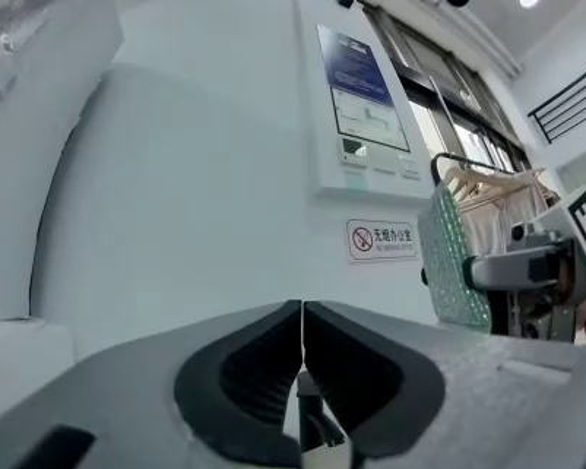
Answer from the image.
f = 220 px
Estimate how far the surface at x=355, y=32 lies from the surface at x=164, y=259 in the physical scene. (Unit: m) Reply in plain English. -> That's roughly 1.323 meters.
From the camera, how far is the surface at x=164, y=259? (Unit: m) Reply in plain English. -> 0.399 meters from the camera.
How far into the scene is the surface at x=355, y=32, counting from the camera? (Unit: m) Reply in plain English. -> I'd estimate 0.840 meters.
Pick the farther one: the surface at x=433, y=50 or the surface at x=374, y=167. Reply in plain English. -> The surface at x=433, y=50, it's more distant.
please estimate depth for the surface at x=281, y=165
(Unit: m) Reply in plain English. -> It's 0.534 meters away.
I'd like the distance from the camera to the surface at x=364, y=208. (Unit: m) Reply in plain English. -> 0.594 meters.
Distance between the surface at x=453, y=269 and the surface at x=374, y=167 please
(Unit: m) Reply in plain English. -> About 0.501 meters, straight-line.
